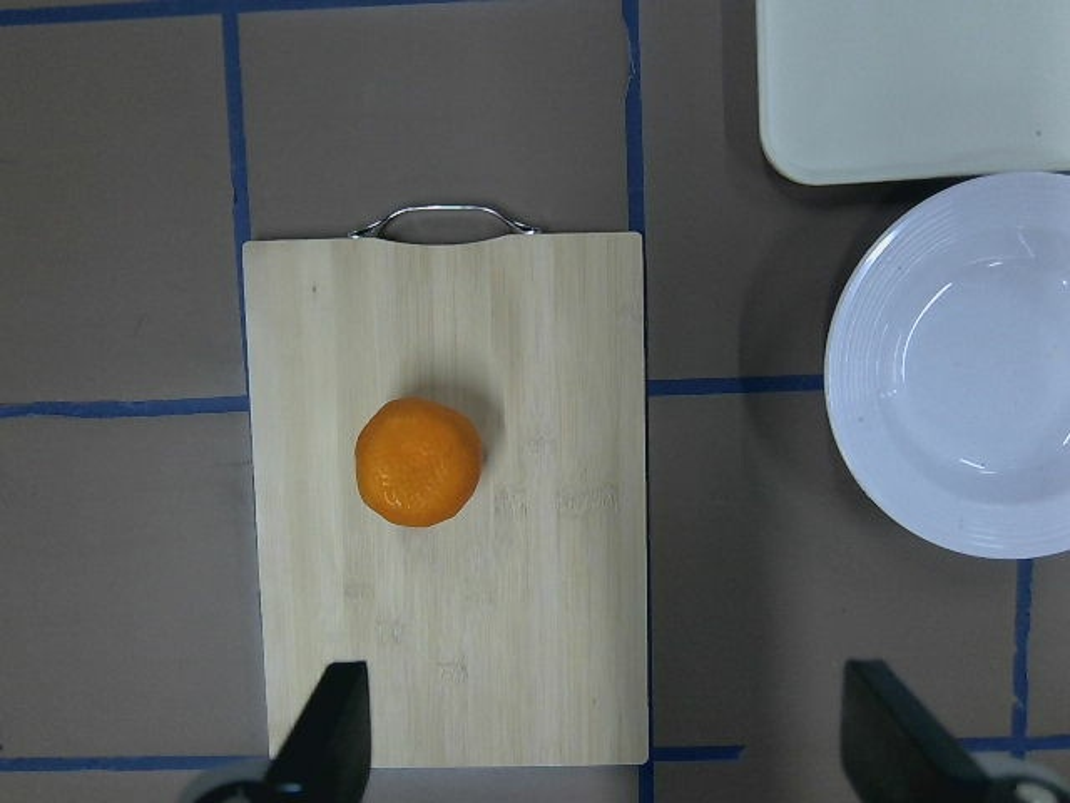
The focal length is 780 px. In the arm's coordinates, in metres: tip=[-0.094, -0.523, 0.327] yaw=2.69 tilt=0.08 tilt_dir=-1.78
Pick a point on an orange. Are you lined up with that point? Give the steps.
Orange: pixel (418, 464)
Spot straight below the gripper: (574, 478)
Gap right in the image ≈ -0.083 m
Gap up in the image ≈ 0.018 m
Image right, in the arm's axes = (cos(yaw), sin(yaw)) = (cos(2.69), sin(2.69)) = (-0.900, 0.436)
Image up, in the arm's axes = (-sin(yaw), cos(yaw)) = (-0.436, -0.900)
Move = gap right × image right + gap up × image up = -0.083 × (-0.900, 0.436) + 0.018 × (-0.436, -0.900) = (0.067, -0.052) m
New position = tip + move = (-0.094, -0.523) + (0.067, -0.052) = (-0.027, -0.575) m
Distance to move = √(0.067² + (-0.052)²) = 0.085 m
Lined up (within 0.02 m)? 0.085 ≥ 0.02, so no
